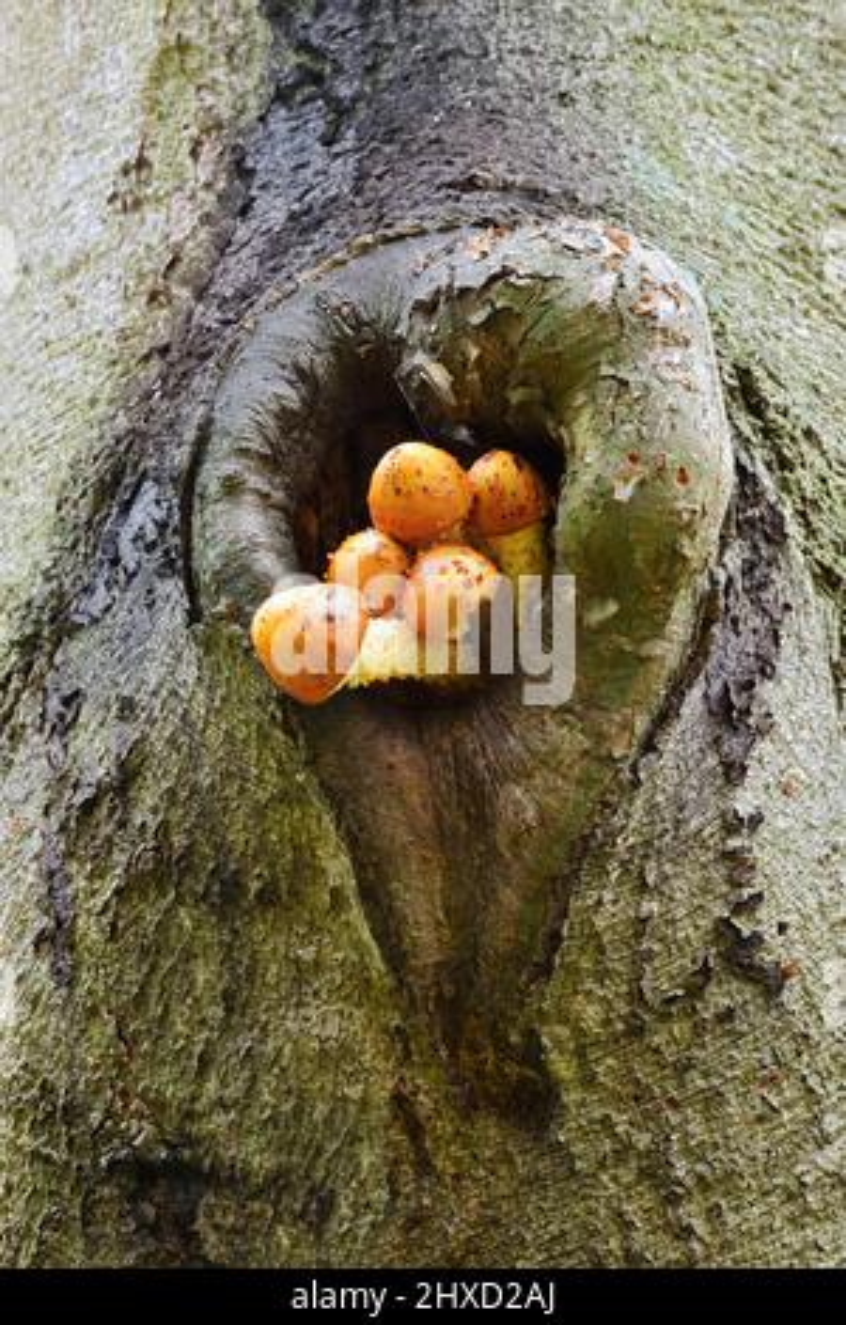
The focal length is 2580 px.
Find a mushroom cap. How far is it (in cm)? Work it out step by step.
Position in the image: (308, 638)
Edge pixels: (289, 692), (331, 584)
Apparent size = sqrt((331 - 289)^2 + (692 - 584)^2) = 116 px
True size ≈ 5.8 cm
Distance from the camera = focal length * true size / apparent size = 2580 * 5.8 / 116 = 129.0 cm
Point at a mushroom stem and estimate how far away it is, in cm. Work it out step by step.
Position in the image: (387, 655)
Edge pixels: (351, 689), (413, 630)
Apparent size = sqrt((413 - 351)^2 + (689 - 630)^2) = 86 px
True size ≈ 4.4 cm
Distance from the camera = focal length * true size / apparent size = 2580 * 4.4 / 86 = 132.0 cm
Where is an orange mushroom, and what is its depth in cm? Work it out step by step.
Position in the image: (511, 511)
Edge pixels: (494, 452), (525, 573)
Apparent size = sqrt((525 - 494)^2 + (573 - 452)^2) = 125 px
True size ≈ 6.6 cm
Distance from the camera = focal length * true size / apparent size = 2580 * 6.6 / 125 = 136.2 cm
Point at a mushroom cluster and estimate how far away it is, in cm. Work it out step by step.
Position in the image: (407, 573)
Edge pixels: (280, 686), (534, 469)
Apparent size = sqrt((534 - 280)^2 + (686 - 469)^2) = 334 px
True size ≈ 17.3 cm
Distance from the camera = focal length * true size / apparent size = 2580 * 17.3 / 334 = 133.6 cm
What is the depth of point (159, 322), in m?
1.52
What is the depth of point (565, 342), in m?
1.32
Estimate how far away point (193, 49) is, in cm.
163.3
